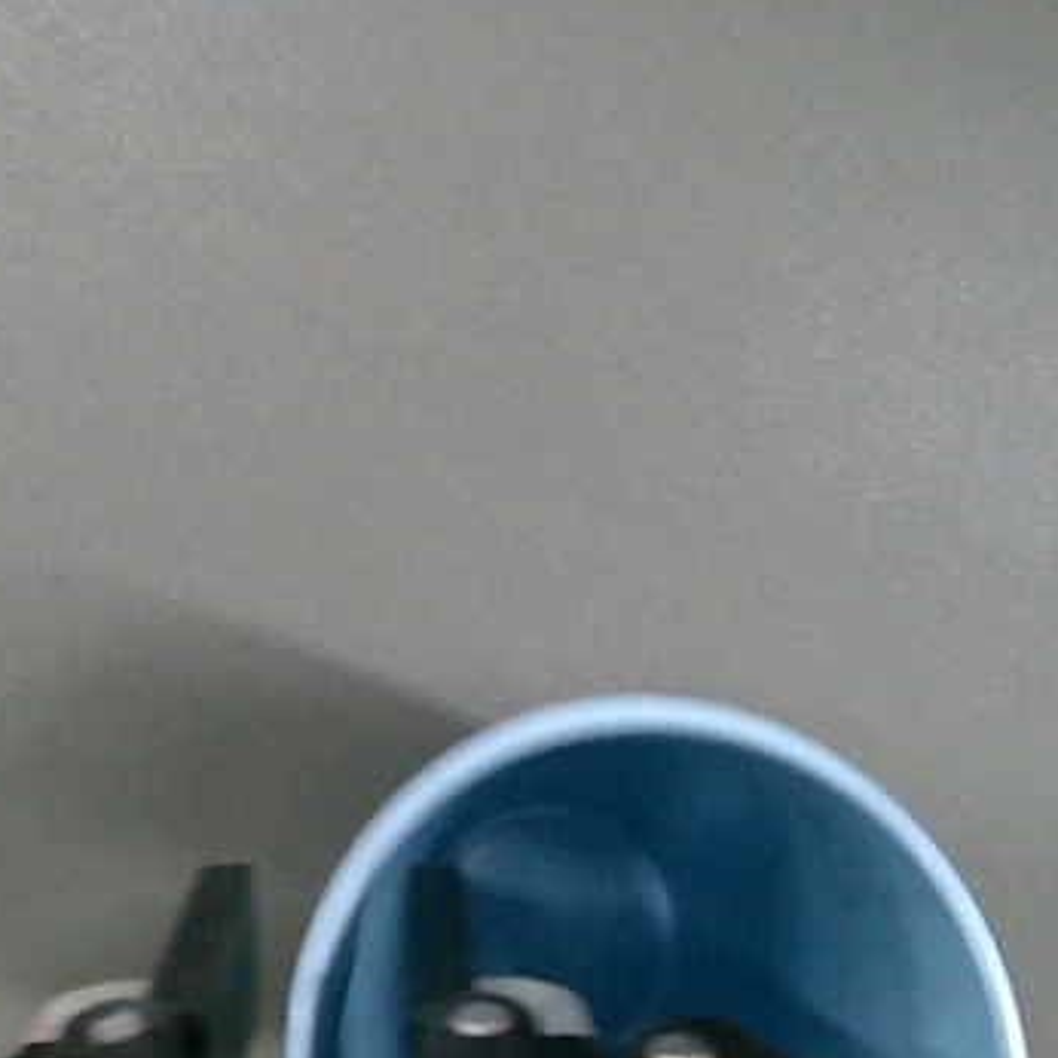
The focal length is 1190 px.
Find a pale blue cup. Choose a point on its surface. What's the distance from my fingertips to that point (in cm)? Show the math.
Where the fingertips would meet: at (332, 987), depth ≈ 16.4 cm
Pale blue cup: at (674, 860), depth ≈ 20.7 cm
Ahead = object depth − fingertip depth = 20.7 − 16.4 = 4.3 cm
Right of the fingertips ≈ 5.7 cm
Down from the fingertips ≈ -0.6 cm
Straight-line distance = √(ahead² + right² + down²) = √(4.3² + 5.7² + (-0.6)²) = 7.2 cm
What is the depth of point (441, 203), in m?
0.22
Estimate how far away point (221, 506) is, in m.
0.22
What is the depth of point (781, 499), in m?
0.23
